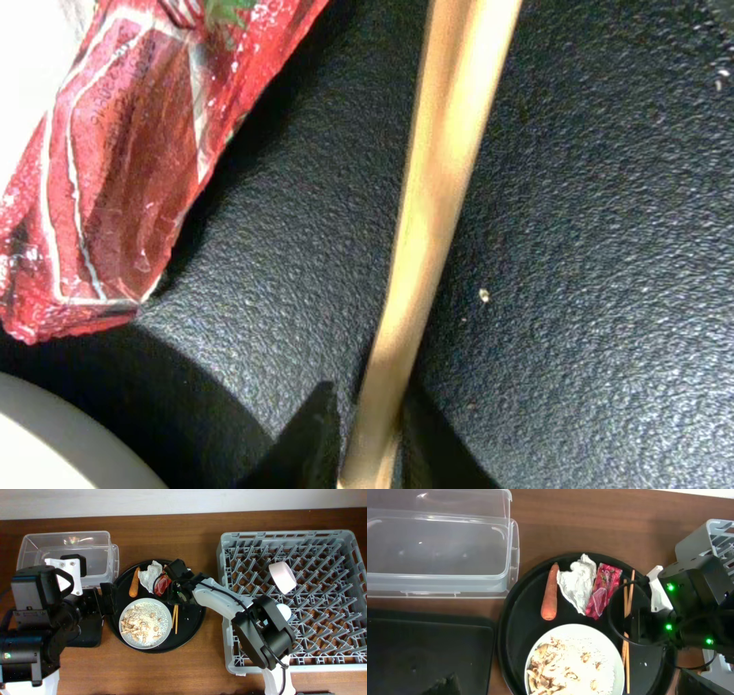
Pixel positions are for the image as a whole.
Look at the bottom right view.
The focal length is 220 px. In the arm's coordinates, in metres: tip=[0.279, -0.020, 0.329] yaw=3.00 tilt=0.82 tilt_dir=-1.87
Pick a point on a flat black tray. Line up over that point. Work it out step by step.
Flat black tray: at (418, 659)
Going straight down, the gripper lands at: (537, 683)
Gap right in the picture ≈ -0.211 m
Gap up in the picture ≈ 0.037 m
Picture right, in the arm's axes = (cos(yaw), sin(yaw)) = (cos(3.00), sin(3.00)) = (-0.990, 0.141)
Picture up, in the arm's axes = (-sin(yaw), cos(yaw)) = (-0.141, -0.990)
Move = gap right * picture right + gap up * picture up = -0.211 * (-0.990, 0.141) + 0.037 * (-0.141, -0.990) = (0.204, -0.066) m
Target = tip + move = (0.279, -0.020) + (0.204, -0.066) = (0.483, -0.086) m
Distance to move = sqrt(0.204^2 + (-0.066)^2) = 0.214 m
Lined up to begin with (within 0.02 m)? 0.214 >= 0.02, so no
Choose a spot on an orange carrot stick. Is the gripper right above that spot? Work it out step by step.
Orange carrot stick: at (550, 592)
Going straight down, the gripper lands at: (537, 683)
Gap right in the picture ≈ 0.013 m
Gap up in the picture ≈ 0.173 m
Picture right, in the arm's axes = (cos(yaw), sin(yaw)) = (cos(3.00), sin(3.00)) = (-0.990, 0.141)
Picture up, in the arm's axes = (-sin(yaw), cos(yaw)) = (-0.141, -0.990)
Move = gap right * picture right + gap up * picture up = 0.013 * (-0.990, 0.141) + 0.173 * (-0.141, -0.990) = (-0.037, -0.169) m
Target = tip + move = (0.279, -0.020) + (-0.037, -0.169) = (0.242, -0.189) m
Distance to move = sqrt((-0.037)^2 + (-0.169)^2) = 0.173 m
Lined up (within 0.02 m)? 0.173 >= 0.02, so no
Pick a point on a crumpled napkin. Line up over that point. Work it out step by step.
Crumpled napkin: at (576, 582)
Going straight down, the gripper lands at: (537, 683)
Gap right in the picture ≈ 0.069 m
Gap up in the picture ≈ 0.201 m
Picture right, in the arm's axes = (cos(yaw), sin(yaw)) = (cos(3.00), sin(3.00)) = (-0.990, 0.141)
Picture up, in the arm's axes = (-sin(yaw), cos(yaw)) = (-0.141, -0.990)
Move = gap right * picture right + gap up * picture up = 0.069 * (-0.990, 0.141) + 0.201 * (-0.141, -0.990) = (-0.097, -0.189) m
Target = tip + move = (0.279, -0.020) + (-0.097, -0.189) = (0.182, -0.209) m
Distance to move = sqrt((-0.097)^2 + (-0.189)^2) = 0.212 m
Lined up to begin with (within 0.02 m)? 0.212 >= 0.02, so no
